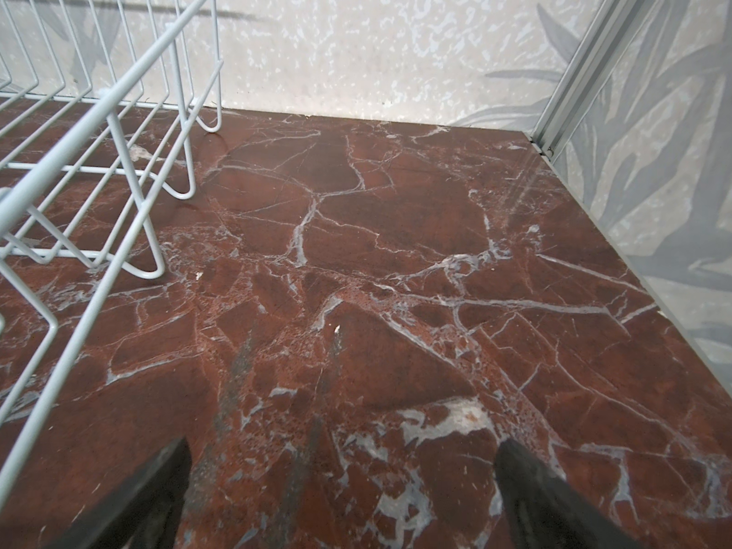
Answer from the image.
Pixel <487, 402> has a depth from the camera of 7.3 in.
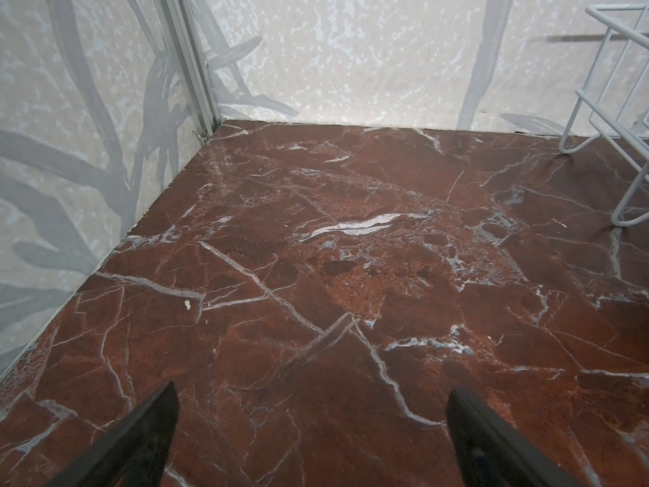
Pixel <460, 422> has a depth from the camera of 3.5 in.
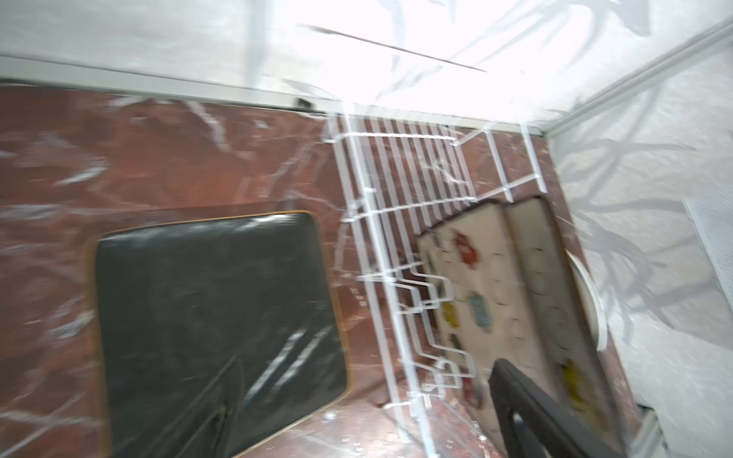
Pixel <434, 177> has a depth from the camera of 18.3 in.
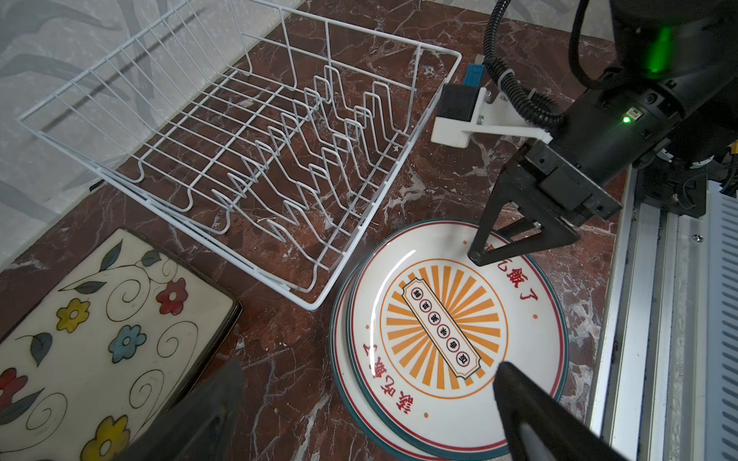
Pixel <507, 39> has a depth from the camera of 20.2 in.
